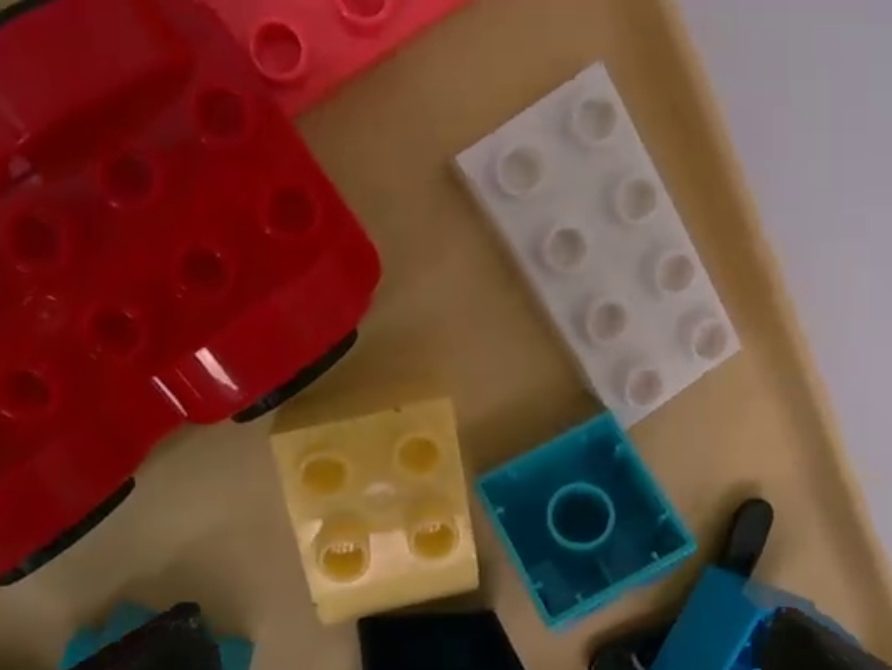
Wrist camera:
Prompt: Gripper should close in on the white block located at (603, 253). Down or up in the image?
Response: up

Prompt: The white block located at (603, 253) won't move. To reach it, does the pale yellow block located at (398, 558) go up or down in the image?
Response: up

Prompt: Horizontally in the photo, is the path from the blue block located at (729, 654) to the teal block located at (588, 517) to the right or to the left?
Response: left

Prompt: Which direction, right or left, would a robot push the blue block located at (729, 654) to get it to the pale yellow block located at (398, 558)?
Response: left

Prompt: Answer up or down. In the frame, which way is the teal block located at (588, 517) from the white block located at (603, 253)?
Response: down

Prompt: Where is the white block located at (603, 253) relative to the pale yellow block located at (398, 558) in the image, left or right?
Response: right

